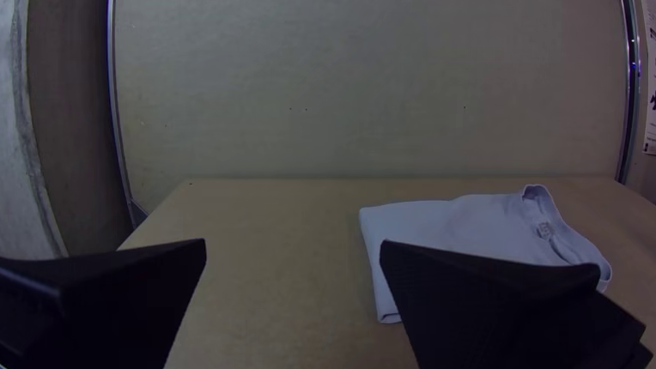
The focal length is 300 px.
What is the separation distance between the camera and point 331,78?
525 mm

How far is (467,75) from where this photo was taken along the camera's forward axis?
21.07 inches

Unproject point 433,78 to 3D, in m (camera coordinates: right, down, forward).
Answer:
(0.212, -0.205, 0.534)

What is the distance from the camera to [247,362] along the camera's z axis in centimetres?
18.4

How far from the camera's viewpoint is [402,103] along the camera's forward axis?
550 millimetres

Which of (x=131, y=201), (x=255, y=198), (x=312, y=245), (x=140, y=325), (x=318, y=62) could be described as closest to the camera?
(x=140, y=325)

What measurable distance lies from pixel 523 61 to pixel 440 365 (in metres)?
0.701

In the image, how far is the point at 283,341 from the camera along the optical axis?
20.7 centimetres

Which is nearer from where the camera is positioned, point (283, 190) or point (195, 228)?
point (195, 228)

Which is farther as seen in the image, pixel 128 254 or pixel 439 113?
pixel 439 113

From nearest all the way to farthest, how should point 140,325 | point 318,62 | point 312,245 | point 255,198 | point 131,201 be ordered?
1. point 140,325
2. point 312,245
3. point 255,198
4. point 318,62
5. point 131,201

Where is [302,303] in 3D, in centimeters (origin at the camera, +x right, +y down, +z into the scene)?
(-2.0, 10.5, 24.7)

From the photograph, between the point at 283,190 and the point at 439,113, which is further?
the point at 439,113

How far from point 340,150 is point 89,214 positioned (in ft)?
1.794

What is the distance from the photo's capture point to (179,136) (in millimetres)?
542

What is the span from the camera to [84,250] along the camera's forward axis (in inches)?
18.04

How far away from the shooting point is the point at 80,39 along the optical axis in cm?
36.6

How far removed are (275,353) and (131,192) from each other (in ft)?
1.895

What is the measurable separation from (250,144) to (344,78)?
222 millimetres

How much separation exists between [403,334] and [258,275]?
0.147 meters

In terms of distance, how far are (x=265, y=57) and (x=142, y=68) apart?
0.254m

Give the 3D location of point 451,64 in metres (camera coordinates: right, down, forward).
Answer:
(0.253, -0.234, 0.525)

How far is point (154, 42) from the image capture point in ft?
1.495
